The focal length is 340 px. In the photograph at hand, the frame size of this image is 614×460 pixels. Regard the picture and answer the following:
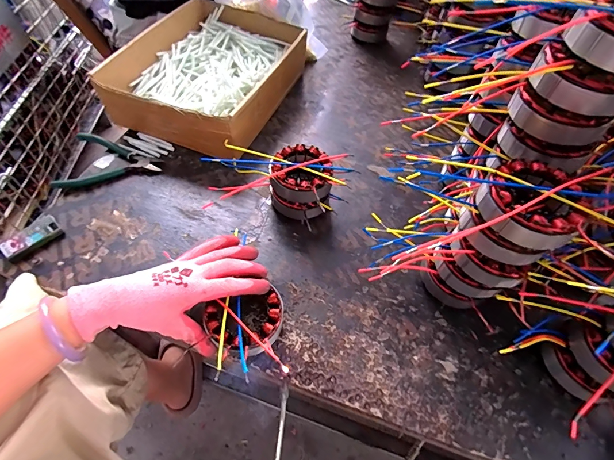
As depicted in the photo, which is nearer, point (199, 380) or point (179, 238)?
point (179, 238)

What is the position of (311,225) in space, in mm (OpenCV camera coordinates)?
(7, -7, 488)

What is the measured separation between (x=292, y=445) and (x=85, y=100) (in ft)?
4.19

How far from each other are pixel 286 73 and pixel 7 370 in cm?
55.6

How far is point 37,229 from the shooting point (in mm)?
443

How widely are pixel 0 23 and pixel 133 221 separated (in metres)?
0.78

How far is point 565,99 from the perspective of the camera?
299 millimetres

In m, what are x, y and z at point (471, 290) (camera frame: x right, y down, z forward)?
(0.186, 0.069, 0.381)

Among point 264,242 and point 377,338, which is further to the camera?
point 264,242

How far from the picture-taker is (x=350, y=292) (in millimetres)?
435

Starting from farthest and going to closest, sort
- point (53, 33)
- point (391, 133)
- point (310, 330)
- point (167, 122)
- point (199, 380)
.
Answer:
point (53, 33) > point (199, 380) > point (391, 133) > point (167, 122) > point (310, 330)

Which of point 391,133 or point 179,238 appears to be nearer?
point 179,238

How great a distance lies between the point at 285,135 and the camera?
0.59 m

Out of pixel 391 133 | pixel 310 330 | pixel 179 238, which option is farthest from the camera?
pixel 391 133

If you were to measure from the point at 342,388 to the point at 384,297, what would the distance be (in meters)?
0.12

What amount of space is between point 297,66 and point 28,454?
0.67 metres

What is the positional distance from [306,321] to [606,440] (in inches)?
13.37

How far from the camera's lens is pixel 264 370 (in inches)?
14.84

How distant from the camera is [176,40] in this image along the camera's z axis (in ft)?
2.05

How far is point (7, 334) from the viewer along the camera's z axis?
0.30 meters

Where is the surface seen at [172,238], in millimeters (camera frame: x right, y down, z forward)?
(-184, 12, 459)

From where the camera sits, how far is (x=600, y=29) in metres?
0.25

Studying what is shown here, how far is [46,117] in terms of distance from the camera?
39.28 inches
